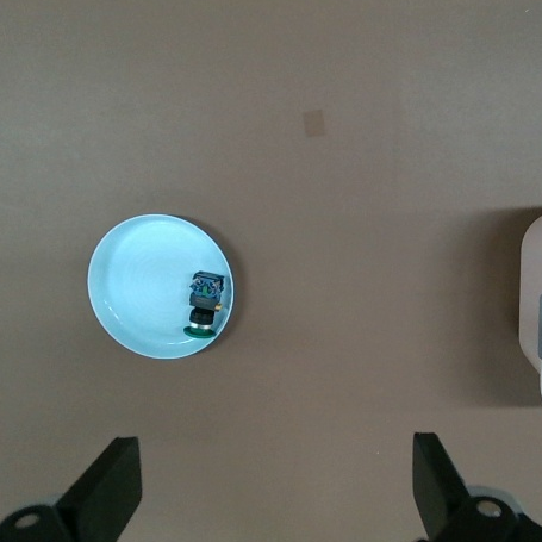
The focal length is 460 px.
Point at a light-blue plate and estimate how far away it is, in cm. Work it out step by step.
Position in the image: (144, 262)
Endpoints: (160, 215), (160, 357)
Size in the image = 357 - 215 = 142 px
True size ~ 18.3 cm
Distance from the camera = focal length * true size / size in the image = 460 * 18.3 / 142 = 59.3 cm
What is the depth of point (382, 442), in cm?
61.3
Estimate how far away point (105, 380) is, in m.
0.621
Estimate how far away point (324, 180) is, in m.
0.554
